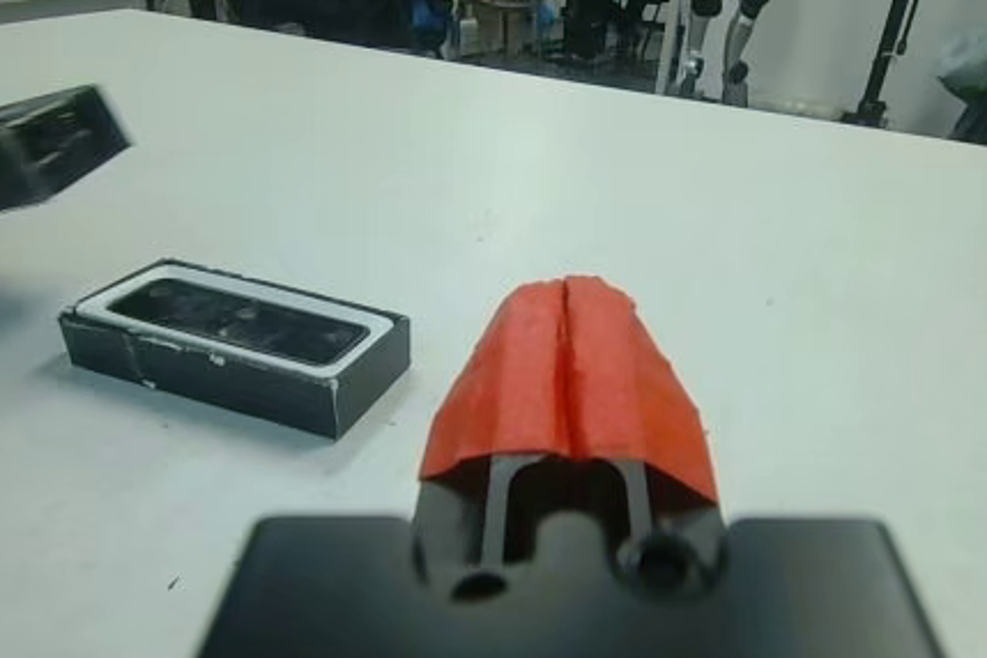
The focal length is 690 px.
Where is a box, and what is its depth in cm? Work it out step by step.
Location: (272, 350)
Edges: (75, 304), (392, 382)
Apparent span = √((392 - 75)² + (382 - 304)²) = 326 px
Physical span ≈ 10.7 cm
Depth = focal length · physical span / apparent span = 690 · 10.7 / 326 = 22.6 cm
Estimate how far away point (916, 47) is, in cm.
260.6
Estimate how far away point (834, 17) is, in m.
2.626
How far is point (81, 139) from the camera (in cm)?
25.2
